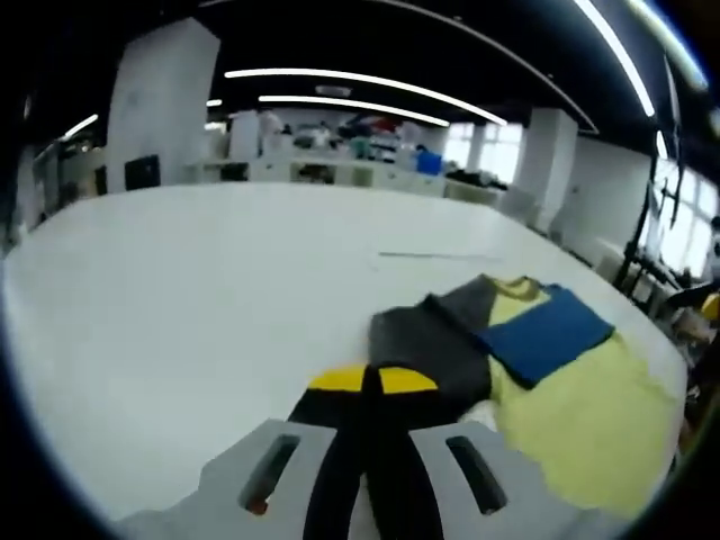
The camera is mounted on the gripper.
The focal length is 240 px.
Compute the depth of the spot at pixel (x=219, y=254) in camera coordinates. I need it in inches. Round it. From where the picture was taken, the spot at pixel (x=219, y=254) is about 13 inches away.
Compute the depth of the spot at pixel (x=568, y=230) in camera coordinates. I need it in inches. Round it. From where the picture was taken, the spot at pixel (x=568, y=230) is about 128 inches away.
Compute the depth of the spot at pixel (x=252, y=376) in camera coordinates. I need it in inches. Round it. From where the picture was taken, the spot at pixel (x=252, y=376) is about 6 inches away.
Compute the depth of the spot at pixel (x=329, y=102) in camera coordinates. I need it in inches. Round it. From where the picture was taken, the spot at pixel (x=329, y=102) is about 201 inches away.
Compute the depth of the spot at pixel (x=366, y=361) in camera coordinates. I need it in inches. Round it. From where the picture was taken, the spot at pixel (x=366, y=361) is about 8 inches away.
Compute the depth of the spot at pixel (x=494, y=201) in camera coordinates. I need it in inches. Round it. From where the picture was taken, the spot at pixel (x=494, y=201) is about 94 inches away.
